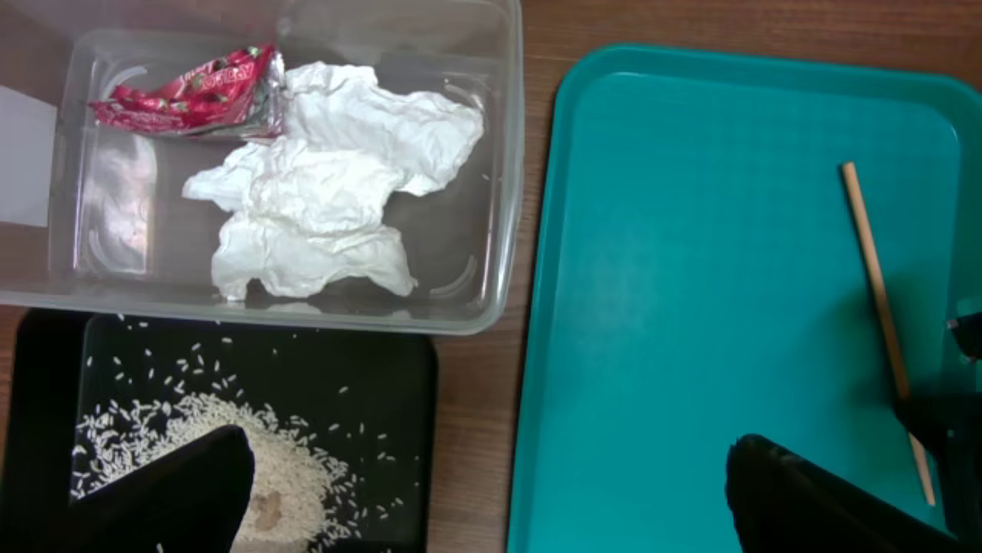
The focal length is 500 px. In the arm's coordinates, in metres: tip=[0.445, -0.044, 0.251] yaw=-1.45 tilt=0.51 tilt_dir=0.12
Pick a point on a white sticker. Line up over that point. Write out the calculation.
White sticker: pixel (23, 154)
Going straight down, the gripper lands at: (489, 345)
Offset right in the picture ≈ -0.291 m
Offset up in the picture ≈ 0.118 m
Picture right, in the arm's axes = (cos(yaw), sin(yaw)) = (cos(-1.45), sin(-1.45)) = (0.121, -0.993)
Picture up, in the arm's axes = (-sin(yaw), cos(yaw)) = (0.993, 0.121)
Move = offset right × picture right + offset up × picture up = -0.291 × (0.121, -0.993) + 0.118 × (0.993, 0.121) = (0.082, 0.303) m
Goal = tip + move = (0.445, -0.044) + (0.082, 0.303) = (0.527, 0.259) m
Distance to move = √(0.082² + 0.303²) = 0.314 m
Lined up before moving (within 0.02 m)? 0.314 ≥ 0.02, so no
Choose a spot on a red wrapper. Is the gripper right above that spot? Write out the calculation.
Red wrapper: pixel (194, 89)
Going straight down, the gripper lands at: (489, 345)
Offset right in the picture ≈ -0.193 m
Offset up in the picture ≈ 0.164 m
Picture right, in the arm's axes = (cos(yaw), sin(yaw)) = (cos(-1.45), sin(-1.45)) = (0.121, -0.993)
Picture up, in the arm's axes = (-sin(yaw), cos(yaw)) = (0.993, 0.121)
Move = offset right × picture right + offset up × picture up = -0.193 × (0.121, -0.993) + 0.164 × (0.993, 0.121) = (0.139, 0.211) m
Goal = tip + move = (0.445, -0.044) + (0.139, 0.211) = (0.584, 0.167) m
Distance to move = √(0.139² + 0.211²) = 0.253 m
Lined up (within 0.02 m)? 0.253 ≥ 0.02, so no
